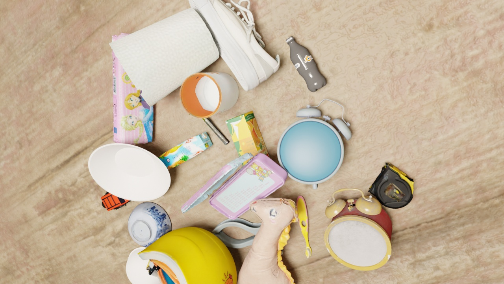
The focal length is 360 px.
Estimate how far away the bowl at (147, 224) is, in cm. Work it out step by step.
Endpoints: (129, 235), (165, 211)
Physical size ≈ 10.2 cm
Apparent size = √((165 − 129)² + (235 − 211)²) = 43 px
Distance = focal length × physical size ÷ apparent size = 360 × 10.2 ÷ 43 = 85.4 cm
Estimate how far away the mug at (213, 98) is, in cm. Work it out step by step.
Endpoints: (179, 94), (239, 94)
Physical size ≈ 11.5 cm
Apparent size = 239 − 179 = 60 px
Distance = focal length × physical size ÷ apparent size = 360 × 11.5 ÷ 60 = 69.0 cm
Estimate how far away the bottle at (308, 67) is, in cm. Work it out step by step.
Endpoints: (289, 37), (320, 88)
Physical size ≈ 11.1 cm
Apparent size = √((320 − 289)² + (88 − 37)²) = 60 px
Distance = focal length × physical size ÷ apparent size = 360 × 11.1 ÷ 60 = 66.6 cm
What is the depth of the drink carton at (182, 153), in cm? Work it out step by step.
Endpoints: (163, 163), (209, 137)
Physical size ≈ 11.4 cm
Apparent size = √((209 − 163)² + (163 − 137)²) = 53 px
Distance = focal length × physical size ÷ apparent size = 360 × 11.4 ÷ 53 = 77.4 cm
